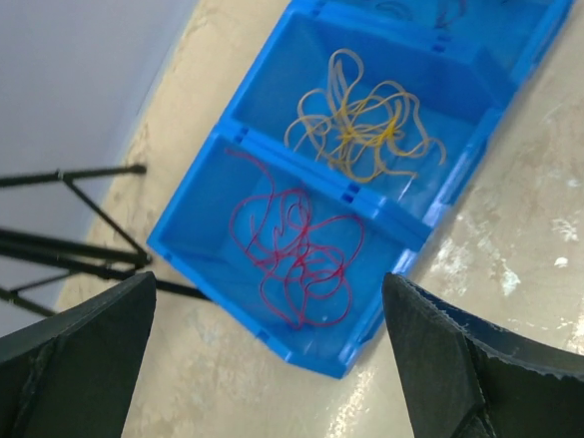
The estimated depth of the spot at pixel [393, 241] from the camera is 41.8 cm.
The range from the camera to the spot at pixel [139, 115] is 63.2 cm.
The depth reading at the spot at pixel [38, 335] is 8.4 cm.
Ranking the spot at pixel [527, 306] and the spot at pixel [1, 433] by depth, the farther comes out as the spot at pixel [527, 306].
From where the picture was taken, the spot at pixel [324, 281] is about 44.1 cm away.
